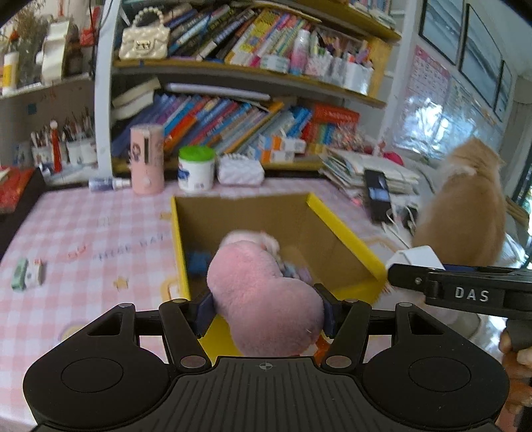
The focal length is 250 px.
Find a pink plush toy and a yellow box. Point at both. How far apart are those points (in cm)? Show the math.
Pink plush toy: pixel (274, 314), depth: about 10.8 cm
Yellow box: pixel (313, 237), depth: about 43.0 cm
Gap in the image plane: about 8.0 cm
Depth gap = 43.0 - 10.8 = 32.2 cm
Distance = sqrt(gap in the image plane^2 + depth gap^2) = sqrt(8.0^2 + 32.2^2) = 33.2 cm
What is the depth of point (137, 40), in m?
0.394
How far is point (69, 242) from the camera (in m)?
0.365
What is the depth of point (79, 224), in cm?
41.0
